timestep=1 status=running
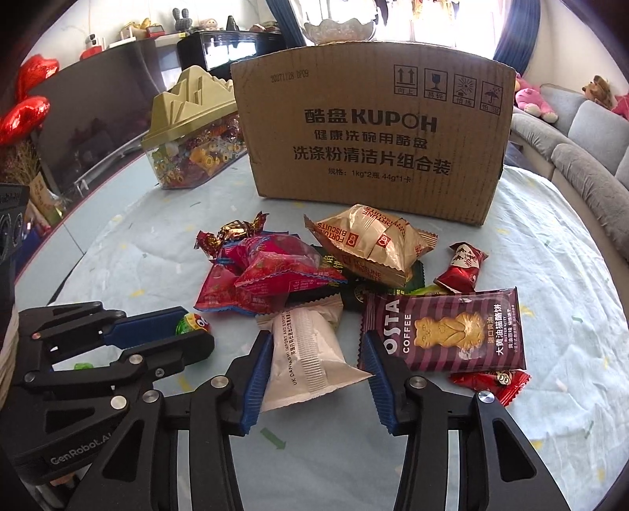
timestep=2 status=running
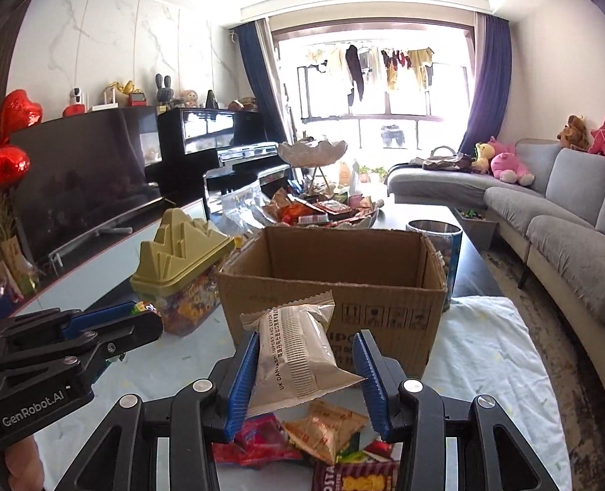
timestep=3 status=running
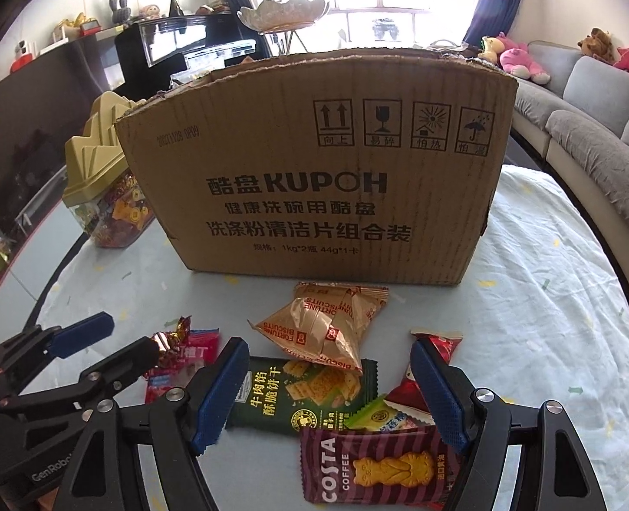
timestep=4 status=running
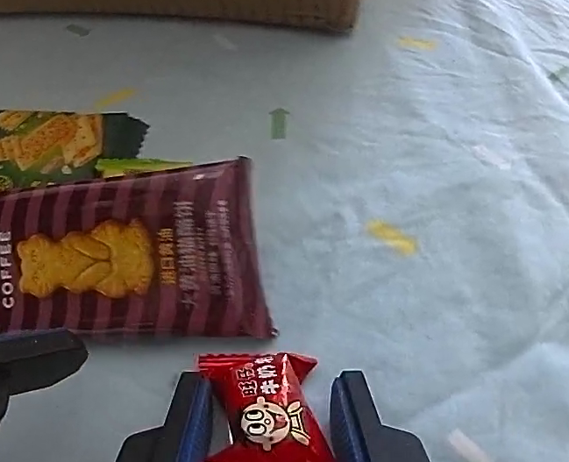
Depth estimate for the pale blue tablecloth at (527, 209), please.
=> Around 15.8 centimeters.
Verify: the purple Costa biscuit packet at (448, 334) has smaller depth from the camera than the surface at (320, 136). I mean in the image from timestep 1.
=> Yep.
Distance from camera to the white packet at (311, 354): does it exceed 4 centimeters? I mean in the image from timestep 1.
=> Yep.
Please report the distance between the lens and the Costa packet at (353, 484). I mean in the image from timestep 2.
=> Approximately 15.0 centimeters.
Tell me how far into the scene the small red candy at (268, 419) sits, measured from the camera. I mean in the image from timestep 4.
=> Roughly 10.6 centimeters from the viewpoint.
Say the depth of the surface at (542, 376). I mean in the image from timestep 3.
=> Estimated at 11.6 centimeters.
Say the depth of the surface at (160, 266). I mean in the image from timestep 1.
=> Around 19.8 centimeters.
